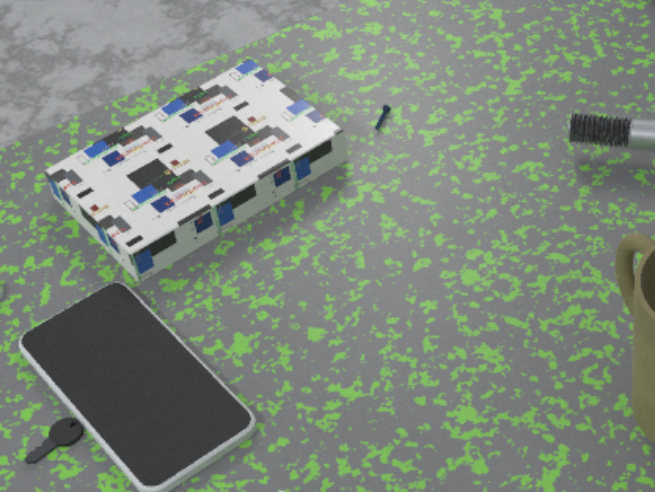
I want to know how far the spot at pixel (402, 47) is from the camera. 42.2 inches.
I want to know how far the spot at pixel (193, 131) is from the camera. 39.1 inches.
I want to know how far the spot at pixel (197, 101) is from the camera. 39.9 inches.
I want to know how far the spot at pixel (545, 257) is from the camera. 35.6 inches.
